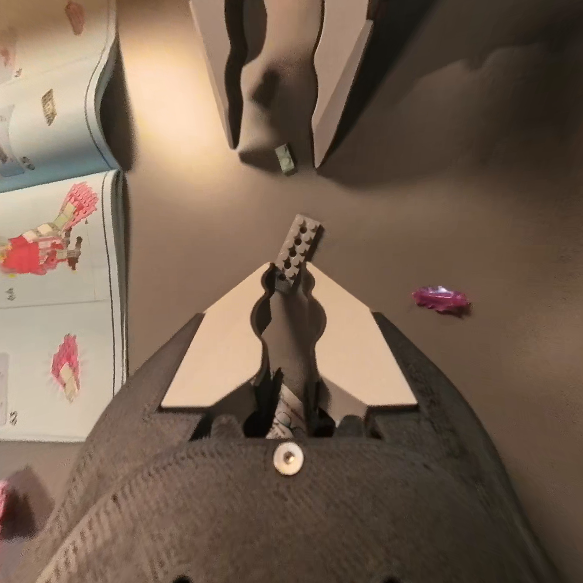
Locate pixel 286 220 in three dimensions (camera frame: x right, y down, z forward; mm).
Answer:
(-3, -46, 159)

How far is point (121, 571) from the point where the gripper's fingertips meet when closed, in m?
0.131

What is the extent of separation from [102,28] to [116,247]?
0.180 meters

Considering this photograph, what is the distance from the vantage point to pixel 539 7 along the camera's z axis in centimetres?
13.9

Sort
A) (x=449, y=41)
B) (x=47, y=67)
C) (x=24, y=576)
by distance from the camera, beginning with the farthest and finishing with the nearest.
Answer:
1. (x=47, y=67)
2. (x=24, y=576)
3. (x=449, y=41)

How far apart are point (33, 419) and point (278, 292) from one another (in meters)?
0.209

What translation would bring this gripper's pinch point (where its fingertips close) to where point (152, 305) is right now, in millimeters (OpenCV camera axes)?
(-98, 25, 20)

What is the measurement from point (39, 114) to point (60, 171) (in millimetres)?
37

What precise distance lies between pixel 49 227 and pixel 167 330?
118 mm

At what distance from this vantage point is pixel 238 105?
14.6 cm

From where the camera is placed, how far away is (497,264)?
13.4 centimetres

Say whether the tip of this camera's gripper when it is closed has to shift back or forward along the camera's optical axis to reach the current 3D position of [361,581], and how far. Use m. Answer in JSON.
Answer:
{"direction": "back", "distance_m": 0.116}

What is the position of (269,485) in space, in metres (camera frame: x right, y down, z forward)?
(-0.004, 0.037, 0.046)

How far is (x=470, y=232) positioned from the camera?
0.138 m

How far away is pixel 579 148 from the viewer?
5.15 inches

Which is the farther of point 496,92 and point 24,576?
point 24,576

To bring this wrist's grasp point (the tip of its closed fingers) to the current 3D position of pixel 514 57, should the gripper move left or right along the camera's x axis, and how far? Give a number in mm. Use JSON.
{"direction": "right", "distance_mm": 127}

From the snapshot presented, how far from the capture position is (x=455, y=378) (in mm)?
134

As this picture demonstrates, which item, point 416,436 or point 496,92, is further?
point 496,92

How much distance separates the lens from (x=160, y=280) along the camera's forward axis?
17.3 cm

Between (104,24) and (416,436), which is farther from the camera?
(104,24)

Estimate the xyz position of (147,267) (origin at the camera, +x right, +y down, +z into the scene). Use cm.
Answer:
(-10.3, -1.7, 17.5)

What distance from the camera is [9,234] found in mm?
186

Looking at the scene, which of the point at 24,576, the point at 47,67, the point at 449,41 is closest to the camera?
the point at 449,41

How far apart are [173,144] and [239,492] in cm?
20.9

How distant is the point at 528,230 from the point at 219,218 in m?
0.182

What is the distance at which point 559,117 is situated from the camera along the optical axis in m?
0.133
